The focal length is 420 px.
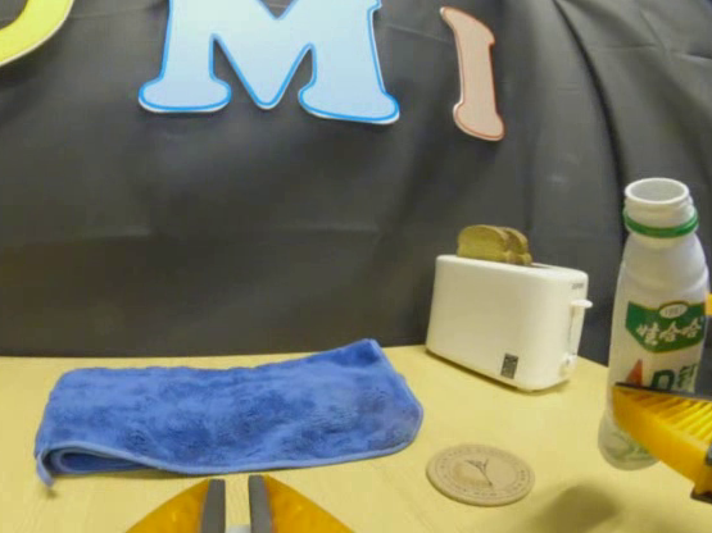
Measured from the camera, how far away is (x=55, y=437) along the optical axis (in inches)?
8.75

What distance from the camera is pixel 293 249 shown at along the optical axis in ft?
1.95

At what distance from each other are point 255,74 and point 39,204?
389 mm

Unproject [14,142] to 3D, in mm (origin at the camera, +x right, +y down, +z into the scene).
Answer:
(-463, -225, 405)

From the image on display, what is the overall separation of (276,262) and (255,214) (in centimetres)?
8.4

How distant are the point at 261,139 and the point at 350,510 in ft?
1.75

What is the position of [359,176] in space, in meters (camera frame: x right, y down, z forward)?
(0.012, -0.158, 0.622)

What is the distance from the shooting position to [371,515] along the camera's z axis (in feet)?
0.76

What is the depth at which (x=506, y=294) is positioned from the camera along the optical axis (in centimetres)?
51.7

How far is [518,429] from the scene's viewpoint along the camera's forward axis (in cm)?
37.8

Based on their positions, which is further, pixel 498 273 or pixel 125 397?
pixel 498 273

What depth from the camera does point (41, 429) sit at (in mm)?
235

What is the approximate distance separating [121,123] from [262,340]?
1.395 ft

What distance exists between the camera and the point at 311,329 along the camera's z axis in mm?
622

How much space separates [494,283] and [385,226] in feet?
0.68

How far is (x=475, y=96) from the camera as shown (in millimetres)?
703

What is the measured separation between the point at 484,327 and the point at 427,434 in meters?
0.23

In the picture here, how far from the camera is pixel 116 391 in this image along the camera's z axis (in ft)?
1.09

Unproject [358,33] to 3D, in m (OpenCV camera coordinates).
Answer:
(0.041, -0.454, 0.603)

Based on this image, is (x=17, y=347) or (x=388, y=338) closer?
(x=17, y=347)

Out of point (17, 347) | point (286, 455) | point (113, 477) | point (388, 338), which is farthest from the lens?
point (388, 338)

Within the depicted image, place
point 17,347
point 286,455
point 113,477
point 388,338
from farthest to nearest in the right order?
point 388,338 → point 17,347 → point 286,455 → point 113,477

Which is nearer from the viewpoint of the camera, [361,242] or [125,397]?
[125,397]
